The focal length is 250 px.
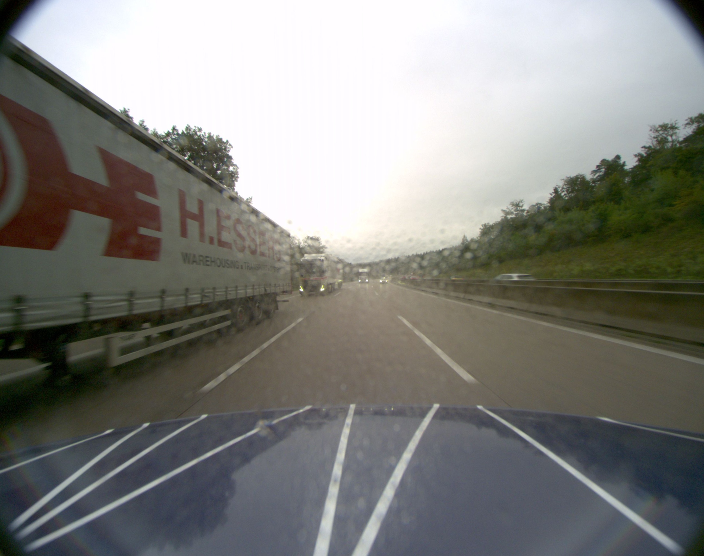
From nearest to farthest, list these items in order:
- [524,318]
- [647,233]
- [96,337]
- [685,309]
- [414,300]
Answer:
[96,337] < [685,309] < [524,318] < [414,300] < [647,233]

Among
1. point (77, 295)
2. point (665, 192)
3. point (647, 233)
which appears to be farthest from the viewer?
point (665, 192)

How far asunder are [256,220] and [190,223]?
3.61 m

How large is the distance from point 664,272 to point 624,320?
96.8 ft

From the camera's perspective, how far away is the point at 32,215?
2.57 m

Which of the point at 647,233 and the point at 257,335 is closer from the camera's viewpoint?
the point at 257,335

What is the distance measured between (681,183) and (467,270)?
43.6 metres

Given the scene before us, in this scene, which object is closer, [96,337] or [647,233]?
[96,337]

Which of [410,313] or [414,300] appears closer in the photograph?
[410,313]

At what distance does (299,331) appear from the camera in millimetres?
7903

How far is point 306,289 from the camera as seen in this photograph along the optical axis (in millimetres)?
22160

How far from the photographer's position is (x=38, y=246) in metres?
2.60

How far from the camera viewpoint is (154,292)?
4064 mm

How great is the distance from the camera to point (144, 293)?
3860mm

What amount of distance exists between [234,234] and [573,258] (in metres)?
48.7

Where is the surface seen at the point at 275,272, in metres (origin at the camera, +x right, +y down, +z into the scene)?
(-3.24, -0.34, 10.26)

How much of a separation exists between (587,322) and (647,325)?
4.71 ft

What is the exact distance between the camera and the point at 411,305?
13.8m

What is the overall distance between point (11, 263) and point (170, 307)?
83.5 inches

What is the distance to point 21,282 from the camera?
96.8 inches

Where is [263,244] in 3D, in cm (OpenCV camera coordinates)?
(-328, -134, 905)

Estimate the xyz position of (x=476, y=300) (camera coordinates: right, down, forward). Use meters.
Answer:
(7.01, 1.11, 14.05)

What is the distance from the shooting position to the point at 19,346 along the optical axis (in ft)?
8.01
